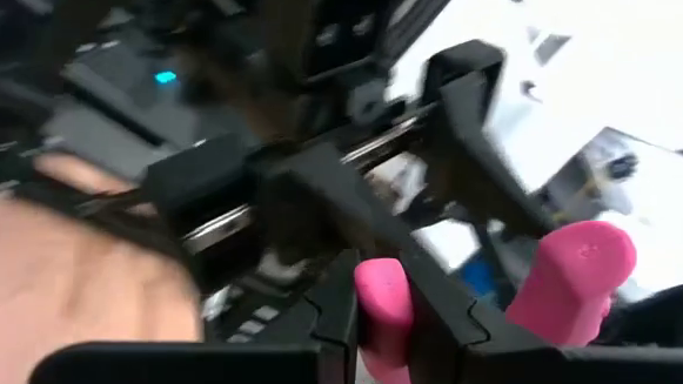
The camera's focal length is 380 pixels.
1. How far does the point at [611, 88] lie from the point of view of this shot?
256.2 cm
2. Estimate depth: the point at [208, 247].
15.4 cm
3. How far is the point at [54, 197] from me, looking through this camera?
55.8 cm
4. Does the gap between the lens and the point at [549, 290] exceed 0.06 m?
Yes
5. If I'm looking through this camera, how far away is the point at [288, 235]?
16.2 cm
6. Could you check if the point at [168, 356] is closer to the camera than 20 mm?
No
